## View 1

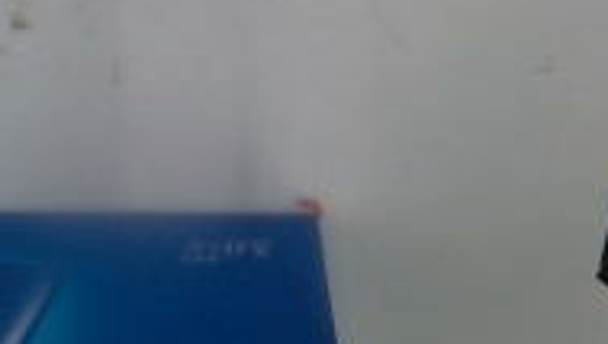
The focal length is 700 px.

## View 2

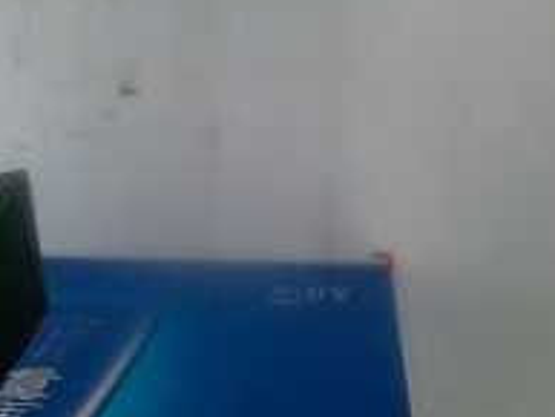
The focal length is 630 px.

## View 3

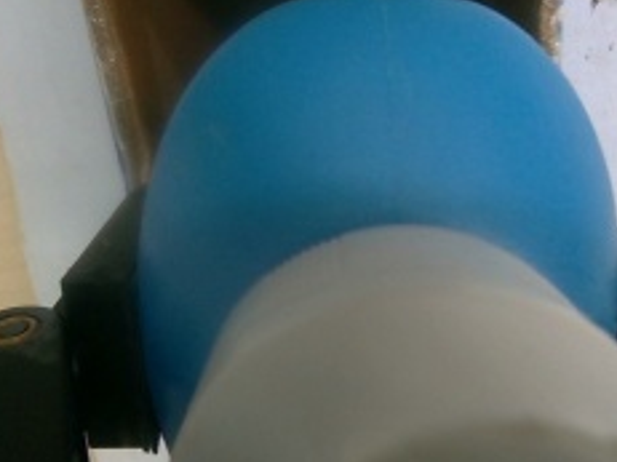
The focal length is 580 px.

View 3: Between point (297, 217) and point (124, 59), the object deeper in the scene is point (124, 59).
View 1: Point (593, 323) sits 0.321 metres from the camera.
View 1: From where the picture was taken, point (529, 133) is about 0.282 metres away.
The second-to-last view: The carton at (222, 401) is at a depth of 0.200 metres.
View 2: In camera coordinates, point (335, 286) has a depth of 0.267 metres.
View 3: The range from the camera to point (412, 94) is 0.083 metres.
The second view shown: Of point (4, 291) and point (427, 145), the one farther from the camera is point (427, 145).
